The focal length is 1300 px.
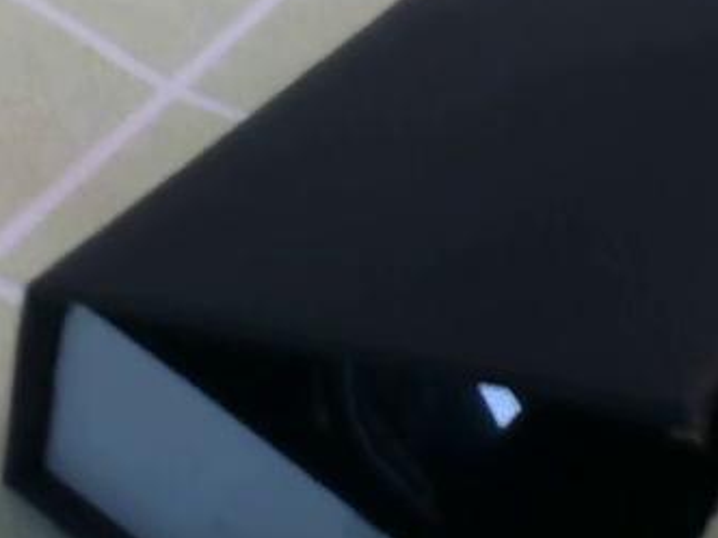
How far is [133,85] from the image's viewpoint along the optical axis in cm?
19.5

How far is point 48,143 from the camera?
183mm

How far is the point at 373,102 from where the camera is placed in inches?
5.36

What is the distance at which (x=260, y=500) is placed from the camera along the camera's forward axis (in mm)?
123

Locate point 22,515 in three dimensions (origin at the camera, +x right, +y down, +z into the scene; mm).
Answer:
(-38, 28, 145)

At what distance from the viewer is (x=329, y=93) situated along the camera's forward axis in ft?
0.46

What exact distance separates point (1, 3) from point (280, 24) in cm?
4.3

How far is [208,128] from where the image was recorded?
193 mm

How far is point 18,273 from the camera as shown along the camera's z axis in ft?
0.55

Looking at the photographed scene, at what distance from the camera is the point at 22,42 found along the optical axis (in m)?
0.19

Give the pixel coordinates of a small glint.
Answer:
(498, 407)

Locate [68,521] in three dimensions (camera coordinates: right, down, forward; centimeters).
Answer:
(-3.2, 2.8, 14.3)
